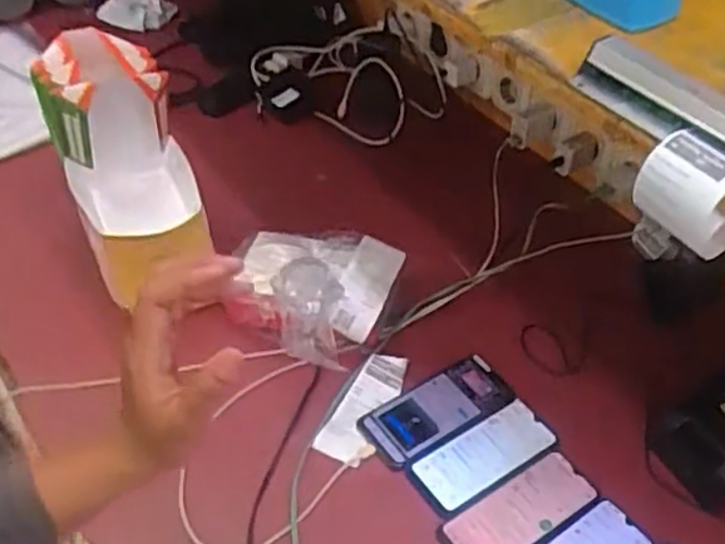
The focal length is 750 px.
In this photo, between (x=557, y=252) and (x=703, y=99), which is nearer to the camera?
(x=703, y=99)

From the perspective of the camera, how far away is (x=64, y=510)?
19.18 inches

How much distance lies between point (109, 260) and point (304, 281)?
0.771 ft

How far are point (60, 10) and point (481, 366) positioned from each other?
1.008 m

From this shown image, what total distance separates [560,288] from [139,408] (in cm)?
60.3

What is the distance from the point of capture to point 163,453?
1.581 ft

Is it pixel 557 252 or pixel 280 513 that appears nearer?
pixel 280 513

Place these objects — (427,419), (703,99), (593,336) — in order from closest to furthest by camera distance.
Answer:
1. (703,99)
2. (427,419)
3. (593,336)

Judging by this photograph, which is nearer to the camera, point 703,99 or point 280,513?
point 703,99

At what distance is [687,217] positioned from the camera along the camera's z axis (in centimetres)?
44.8

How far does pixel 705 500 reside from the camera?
0.752 metres

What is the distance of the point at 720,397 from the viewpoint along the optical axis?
2.412 ft

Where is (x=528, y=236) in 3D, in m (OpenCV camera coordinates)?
(0.212, -0.045, 0.947)

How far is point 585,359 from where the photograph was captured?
2.955 ft

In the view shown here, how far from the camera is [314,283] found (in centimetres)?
76.7

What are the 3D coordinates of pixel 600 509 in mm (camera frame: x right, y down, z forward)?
(240, 241, 720)

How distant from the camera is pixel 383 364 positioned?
34.21 inches

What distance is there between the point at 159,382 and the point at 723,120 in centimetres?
37.7

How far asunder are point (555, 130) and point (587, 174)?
0.095m

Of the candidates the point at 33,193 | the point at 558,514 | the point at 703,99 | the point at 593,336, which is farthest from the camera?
the point at 33,193

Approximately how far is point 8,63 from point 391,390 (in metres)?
0.894

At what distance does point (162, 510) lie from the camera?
2.467ft

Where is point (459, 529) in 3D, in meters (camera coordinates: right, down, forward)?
(0.096, 0.256, 0.721)
